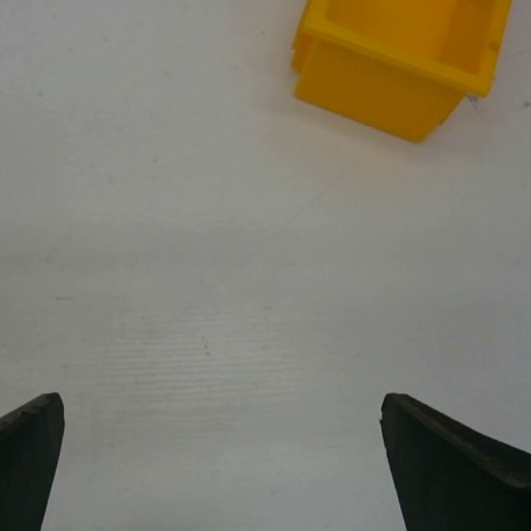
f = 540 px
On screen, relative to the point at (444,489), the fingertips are higher.
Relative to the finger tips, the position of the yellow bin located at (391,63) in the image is higher.
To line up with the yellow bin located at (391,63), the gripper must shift right.
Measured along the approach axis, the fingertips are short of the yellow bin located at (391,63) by 25 centimetres.
